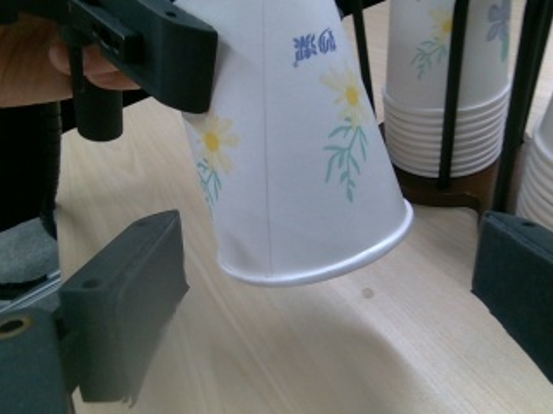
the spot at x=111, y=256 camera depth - 0.073 metres.
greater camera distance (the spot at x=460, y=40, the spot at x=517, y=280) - The spot at x=460, y=40.
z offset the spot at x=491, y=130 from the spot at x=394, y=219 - 0.089 metres.
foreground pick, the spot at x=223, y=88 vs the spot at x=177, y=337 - The spot at x=223, y=88.
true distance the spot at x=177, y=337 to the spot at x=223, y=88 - 0.149 metres.
